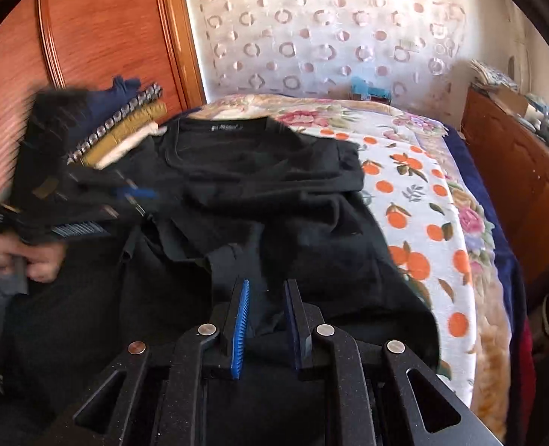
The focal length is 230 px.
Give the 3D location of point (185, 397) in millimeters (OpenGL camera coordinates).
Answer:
(-22, -44, -43)

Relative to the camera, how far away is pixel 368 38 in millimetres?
1225

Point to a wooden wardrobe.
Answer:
(91,39)

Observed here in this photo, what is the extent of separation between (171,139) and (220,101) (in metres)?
1.09

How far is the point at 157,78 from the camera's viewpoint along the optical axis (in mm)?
916

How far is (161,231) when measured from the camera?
0.17 meters

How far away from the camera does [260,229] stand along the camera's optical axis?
17.3cm

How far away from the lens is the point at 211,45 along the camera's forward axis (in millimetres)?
1589

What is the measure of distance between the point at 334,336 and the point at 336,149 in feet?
0.67

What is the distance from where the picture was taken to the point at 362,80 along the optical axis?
1.49 m

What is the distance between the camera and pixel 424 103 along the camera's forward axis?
4.494ft

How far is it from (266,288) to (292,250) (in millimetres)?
31

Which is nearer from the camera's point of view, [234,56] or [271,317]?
[271,317]

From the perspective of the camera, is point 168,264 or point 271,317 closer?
point 271,317

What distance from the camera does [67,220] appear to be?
92 mm

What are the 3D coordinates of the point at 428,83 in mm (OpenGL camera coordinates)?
(1179, 1061, -1244)

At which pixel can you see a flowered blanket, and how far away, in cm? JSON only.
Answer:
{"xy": [418, 182], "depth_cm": 21.1}

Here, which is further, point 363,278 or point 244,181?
point 244,181

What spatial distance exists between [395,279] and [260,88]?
6.869 feet
